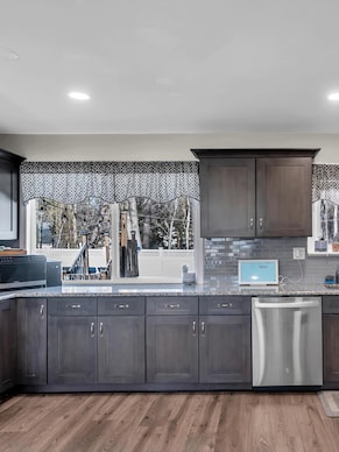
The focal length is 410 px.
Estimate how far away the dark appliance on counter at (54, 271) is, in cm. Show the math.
Edges: (54, 260), (54, 286)
Real span ~ 27.8 cm
Span in the image = 286 - 260 = 26 px
Depth = focal length * real span / span in the image = 410 * 27.8 / 26 = 438.4 cm
